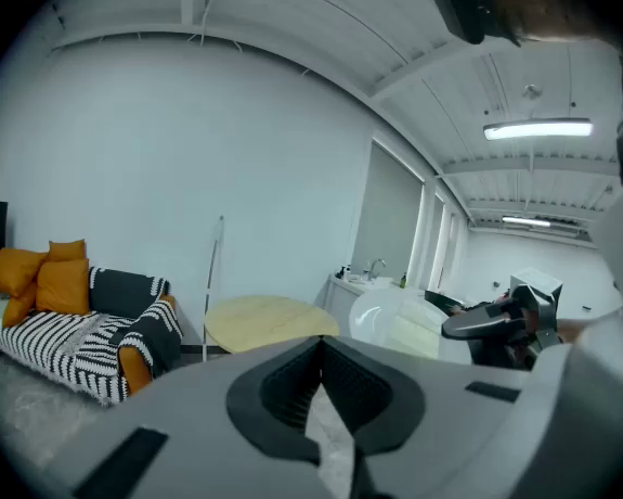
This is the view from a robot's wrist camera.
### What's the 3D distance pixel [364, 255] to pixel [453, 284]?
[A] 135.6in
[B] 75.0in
[A] 135.6in

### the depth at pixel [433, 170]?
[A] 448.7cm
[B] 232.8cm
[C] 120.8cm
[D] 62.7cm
[B] 232.8cm

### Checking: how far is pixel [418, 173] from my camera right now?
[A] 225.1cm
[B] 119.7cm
[A] 225.1cm

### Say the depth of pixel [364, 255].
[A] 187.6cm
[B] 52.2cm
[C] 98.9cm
[A] 187.6cm

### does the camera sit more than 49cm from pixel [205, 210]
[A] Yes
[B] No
[A] Yes

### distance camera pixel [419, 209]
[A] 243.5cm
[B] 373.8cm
[A] 243.5cm

